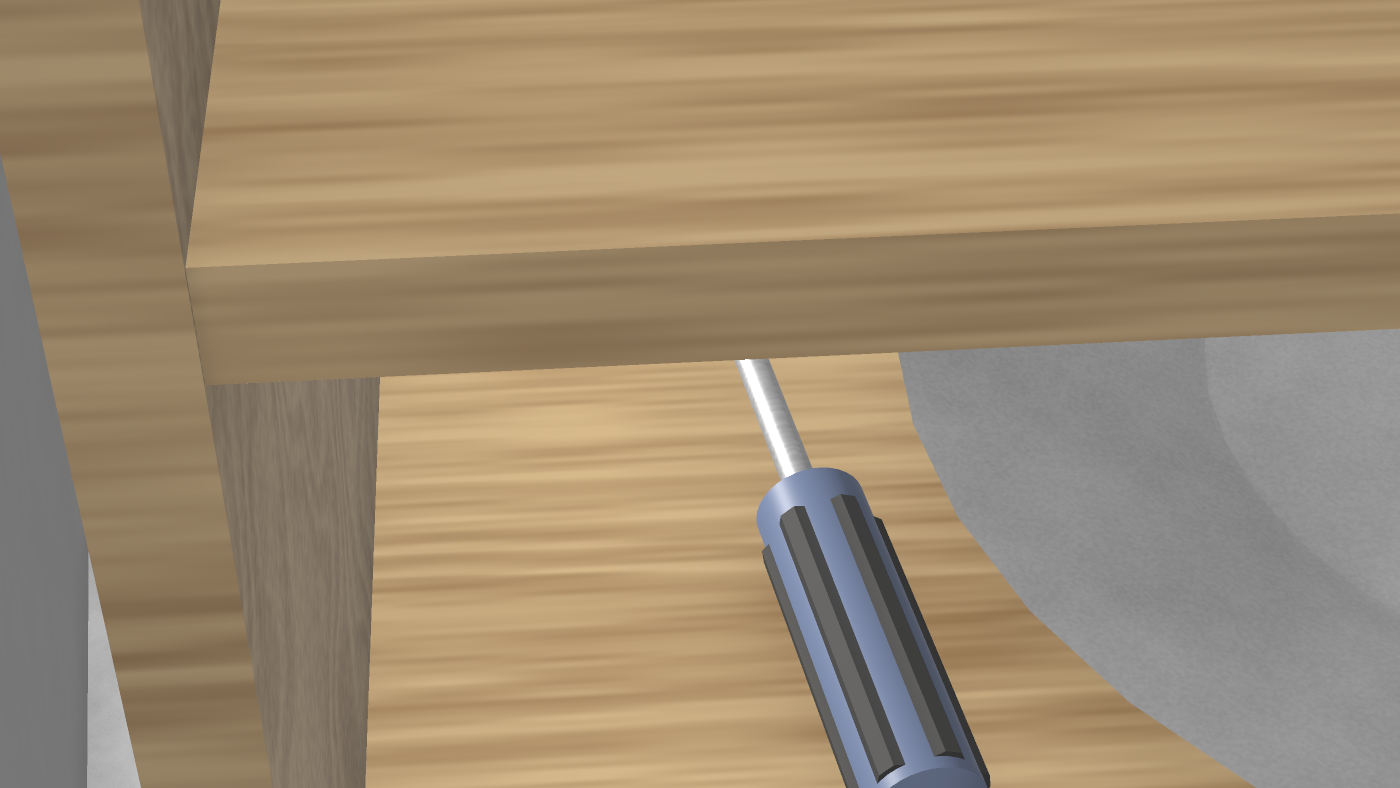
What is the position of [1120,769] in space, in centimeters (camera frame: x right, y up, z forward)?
(5.9, -5.3, 35.7)

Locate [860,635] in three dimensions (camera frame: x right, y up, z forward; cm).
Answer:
(2.2, -3.4, 35.3)

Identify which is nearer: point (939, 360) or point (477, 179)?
point (477, 179)

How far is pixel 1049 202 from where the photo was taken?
214 mm

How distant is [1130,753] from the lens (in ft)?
1.18

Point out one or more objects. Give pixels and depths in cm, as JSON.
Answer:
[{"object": "screwdriver", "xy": [855, 619], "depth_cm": 35.5}]

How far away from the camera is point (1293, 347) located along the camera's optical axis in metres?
0.42

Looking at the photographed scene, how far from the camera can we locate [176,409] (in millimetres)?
216

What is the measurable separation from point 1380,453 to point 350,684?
16.9 centimetres

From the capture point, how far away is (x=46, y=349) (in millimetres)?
211

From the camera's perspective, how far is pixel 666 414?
1.359ft

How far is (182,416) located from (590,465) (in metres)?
0.19

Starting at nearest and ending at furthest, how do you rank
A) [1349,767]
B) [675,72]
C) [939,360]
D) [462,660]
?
[675,72], [1349,767], [462,660], [939,360]

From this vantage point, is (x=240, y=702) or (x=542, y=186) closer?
(x=542, y=186)

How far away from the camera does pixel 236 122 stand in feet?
0.73

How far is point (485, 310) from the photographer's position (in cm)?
21.2

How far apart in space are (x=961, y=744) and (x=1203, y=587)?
0.05m

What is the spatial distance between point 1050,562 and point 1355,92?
0.15m
